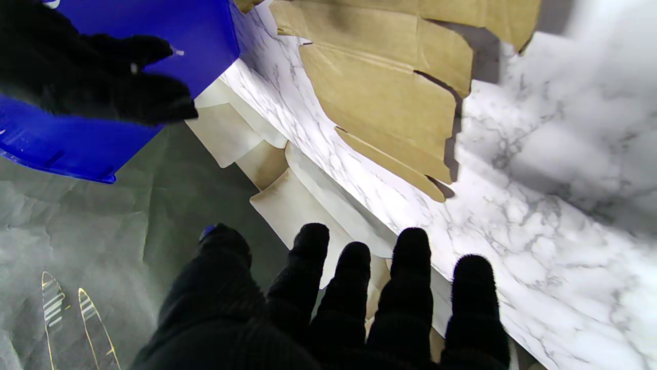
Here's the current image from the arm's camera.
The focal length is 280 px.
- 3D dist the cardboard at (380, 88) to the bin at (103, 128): 11 in.
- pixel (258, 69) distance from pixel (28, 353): 32 in.
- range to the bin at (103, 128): 11 in.
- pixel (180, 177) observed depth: 30 in.
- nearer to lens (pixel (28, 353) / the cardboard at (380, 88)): The cardboard at (380, 88).
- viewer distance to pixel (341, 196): 28 in.
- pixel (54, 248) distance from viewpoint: 28 in.
